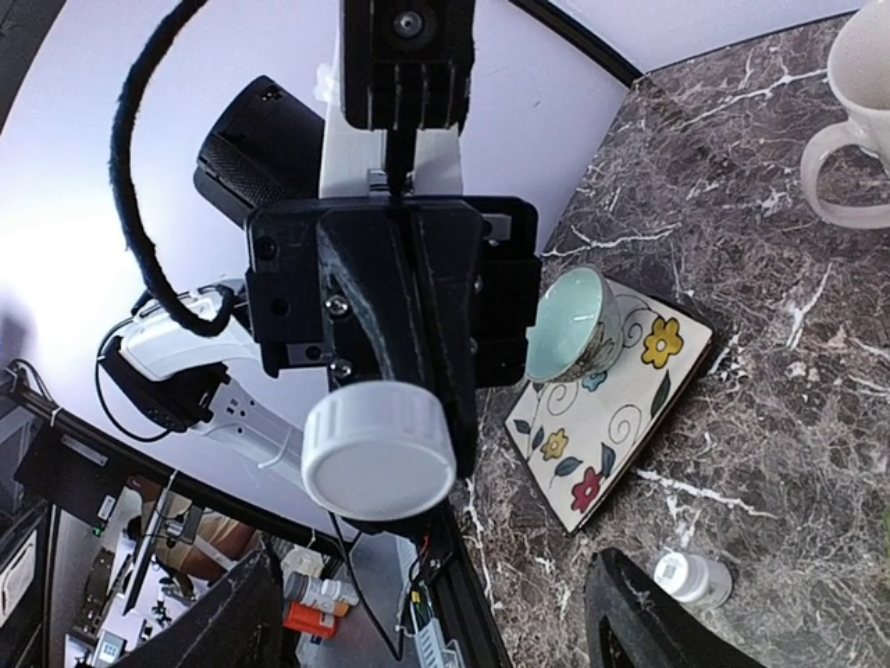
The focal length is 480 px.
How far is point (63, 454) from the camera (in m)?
0.759
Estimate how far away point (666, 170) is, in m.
0.495
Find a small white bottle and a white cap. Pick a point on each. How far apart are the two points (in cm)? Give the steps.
Small white bottle: pixel (697, 581), depth: about 21.5 cm
White cap: pixel (378, 452), depth: about 8.1 cm
Difference in the image plane: about 19.7 cm
Depth difference = 21.5 - 8.1 = 13.4 cm
Straight-line distance = sqrt(difference in the image plane^2 + depth difference^2) = sqrt(19.7^2 + 13.4^2) = 23.8 cm
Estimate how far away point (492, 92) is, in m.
0.698
